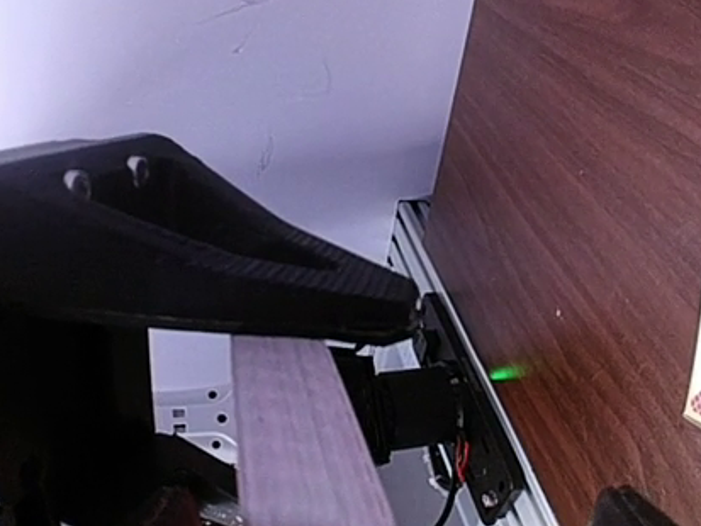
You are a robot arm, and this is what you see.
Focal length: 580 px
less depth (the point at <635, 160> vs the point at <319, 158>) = the point at <635, 160>
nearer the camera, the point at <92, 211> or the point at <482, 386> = the point at <92, 211>
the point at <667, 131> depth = 22 cm
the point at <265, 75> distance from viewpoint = 47 cm
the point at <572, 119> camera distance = 29 cm
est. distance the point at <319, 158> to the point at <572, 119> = 28 cm
